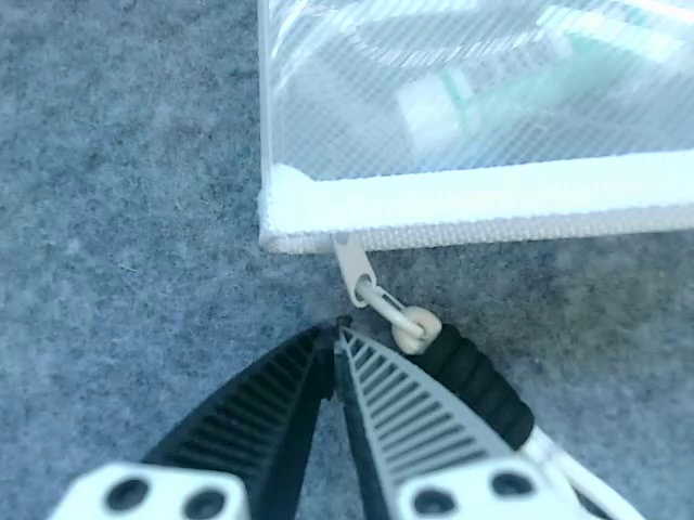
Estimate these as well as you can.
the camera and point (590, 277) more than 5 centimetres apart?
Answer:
yes
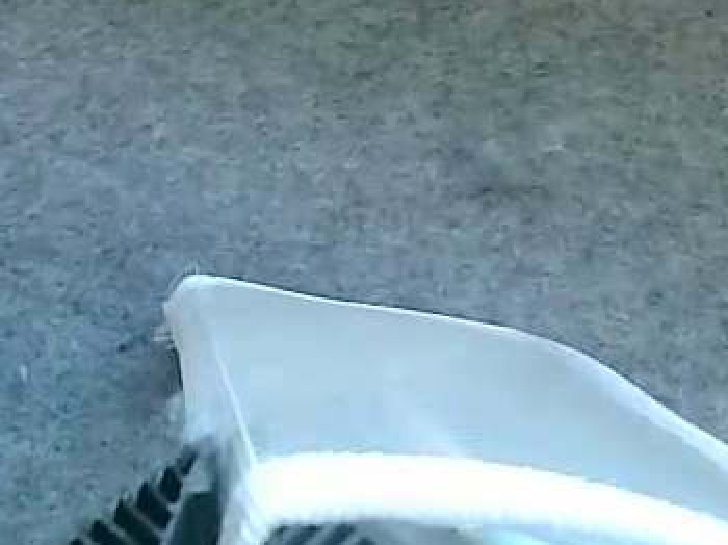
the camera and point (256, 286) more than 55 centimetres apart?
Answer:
no
